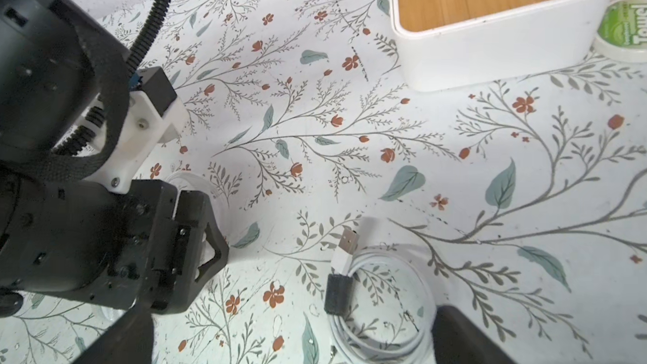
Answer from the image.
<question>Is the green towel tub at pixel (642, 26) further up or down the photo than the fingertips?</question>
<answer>up</answer>
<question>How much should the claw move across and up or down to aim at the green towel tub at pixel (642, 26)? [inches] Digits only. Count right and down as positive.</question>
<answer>(8.7, -2.3)</answer>
